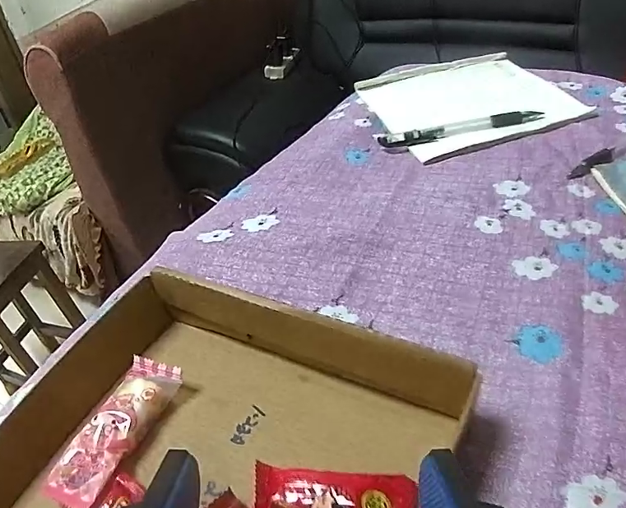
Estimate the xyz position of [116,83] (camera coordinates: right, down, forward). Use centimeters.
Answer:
(-48.1, -43.7, 114.4)

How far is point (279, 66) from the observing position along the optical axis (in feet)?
4.71

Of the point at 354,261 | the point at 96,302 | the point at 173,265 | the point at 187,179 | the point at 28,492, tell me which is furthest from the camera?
the point at 96,302

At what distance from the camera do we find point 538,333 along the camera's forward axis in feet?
0.79

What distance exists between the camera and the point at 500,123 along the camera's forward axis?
1.378 ft

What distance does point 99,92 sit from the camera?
1.12 metres

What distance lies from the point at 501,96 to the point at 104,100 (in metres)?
0.99

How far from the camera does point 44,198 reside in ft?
5.19

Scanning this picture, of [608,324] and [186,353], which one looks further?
[186,353]

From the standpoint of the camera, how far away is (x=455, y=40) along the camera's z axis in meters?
1.24

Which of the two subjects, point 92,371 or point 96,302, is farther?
point 96,302

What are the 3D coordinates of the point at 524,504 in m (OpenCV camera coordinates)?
(0.086, 0.098, 0.173)

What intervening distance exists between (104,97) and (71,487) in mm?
1124

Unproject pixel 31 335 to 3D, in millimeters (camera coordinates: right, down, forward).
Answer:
(-972, 254, 1537)

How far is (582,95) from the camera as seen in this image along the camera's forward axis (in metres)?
0.44

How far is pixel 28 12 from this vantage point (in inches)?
98.97

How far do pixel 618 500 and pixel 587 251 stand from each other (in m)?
0.16

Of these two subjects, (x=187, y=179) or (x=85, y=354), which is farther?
(x=187, y=179)

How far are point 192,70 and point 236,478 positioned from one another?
4.296 ft

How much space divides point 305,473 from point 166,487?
10.4 centimetres

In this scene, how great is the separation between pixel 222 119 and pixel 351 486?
119.3 centimetres

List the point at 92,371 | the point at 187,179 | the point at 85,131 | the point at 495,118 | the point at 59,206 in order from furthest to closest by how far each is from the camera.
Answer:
the point at 59,206 > the point at 187,179 > the point at 85,131 > the point at 495,118 > the point at 92,371

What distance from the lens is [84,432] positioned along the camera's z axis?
22.6cm
